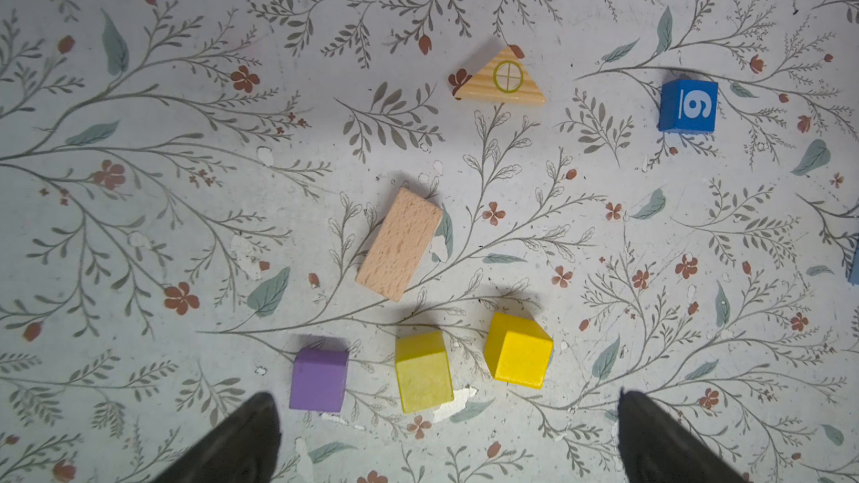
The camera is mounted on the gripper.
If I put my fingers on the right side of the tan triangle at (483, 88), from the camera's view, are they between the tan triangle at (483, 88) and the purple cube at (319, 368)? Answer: no
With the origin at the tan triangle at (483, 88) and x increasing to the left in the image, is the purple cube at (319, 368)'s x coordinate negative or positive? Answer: positive
